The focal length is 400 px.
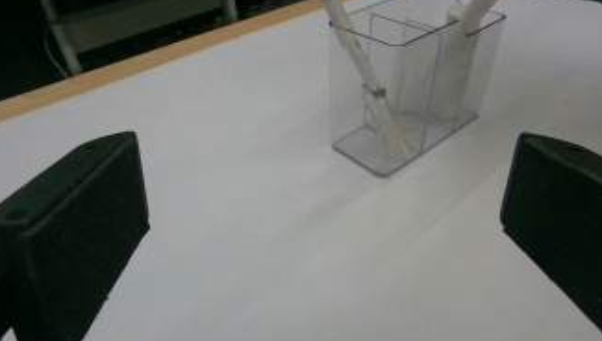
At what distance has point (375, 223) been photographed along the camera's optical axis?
266 mm

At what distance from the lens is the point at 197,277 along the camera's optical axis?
0.241 m

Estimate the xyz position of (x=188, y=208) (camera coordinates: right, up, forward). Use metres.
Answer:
(-0.081, -0.027, 0.288)

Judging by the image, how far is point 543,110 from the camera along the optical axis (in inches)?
13.97

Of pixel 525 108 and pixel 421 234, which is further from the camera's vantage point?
pixel 525 108

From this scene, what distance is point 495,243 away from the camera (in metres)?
0.247

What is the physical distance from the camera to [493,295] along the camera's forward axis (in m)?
0.220

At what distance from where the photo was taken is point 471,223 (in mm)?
261

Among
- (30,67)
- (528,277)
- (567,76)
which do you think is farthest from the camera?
(30,67)

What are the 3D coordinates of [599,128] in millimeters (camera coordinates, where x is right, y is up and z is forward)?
(243, 34, 329)

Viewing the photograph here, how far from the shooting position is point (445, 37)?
0.257 m

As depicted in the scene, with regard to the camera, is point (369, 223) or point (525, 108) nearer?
point (369, 223)

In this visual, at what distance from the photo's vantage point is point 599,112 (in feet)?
1.140

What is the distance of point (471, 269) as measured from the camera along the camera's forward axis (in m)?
0.234

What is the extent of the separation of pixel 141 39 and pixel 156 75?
6.364 feet

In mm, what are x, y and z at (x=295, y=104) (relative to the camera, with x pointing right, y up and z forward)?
(-6, 64, 389)

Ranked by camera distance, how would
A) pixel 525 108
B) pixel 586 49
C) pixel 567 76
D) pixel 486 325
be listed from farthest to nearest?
pixel 586 49 > pixel 567 76 > pixel 525 108 > pixel 486 325

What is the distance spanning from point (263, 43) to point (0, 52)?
60.02 inches

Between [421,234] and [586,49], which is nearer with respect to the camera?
[421,234]

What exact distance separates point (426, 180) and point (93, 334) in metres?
0.234

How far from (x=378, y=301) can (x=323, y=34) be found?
15.25 inches

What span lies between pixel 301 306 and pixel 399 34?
0.715ft

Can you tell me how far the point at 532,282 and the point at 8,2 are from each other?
1837 millimetres
